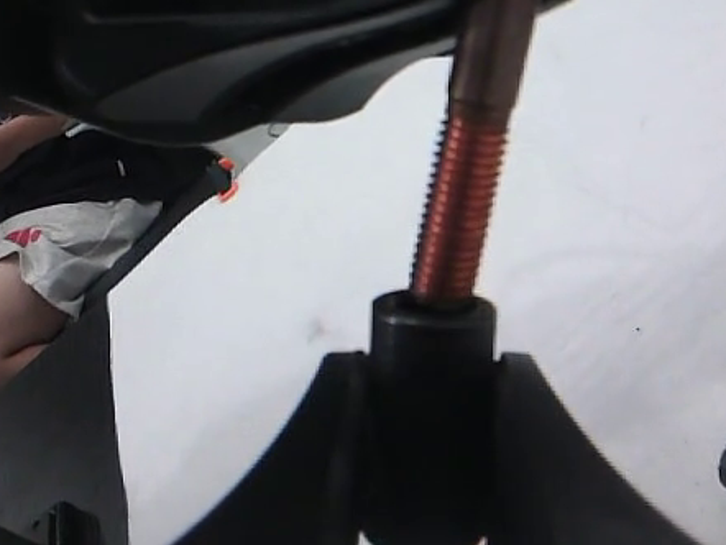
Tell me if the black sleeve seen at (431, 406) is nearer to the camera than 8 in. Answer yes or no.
yes
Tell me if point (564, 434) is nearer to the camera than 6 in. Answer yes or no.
yes
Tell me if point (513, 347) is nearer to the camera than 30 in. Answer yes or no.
yes
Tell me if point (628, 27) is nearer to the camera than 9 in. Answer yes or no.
no
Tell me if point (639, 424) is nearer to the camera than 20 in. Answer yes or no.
yes
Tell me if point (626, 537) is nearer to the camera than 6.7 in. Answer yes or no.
yes
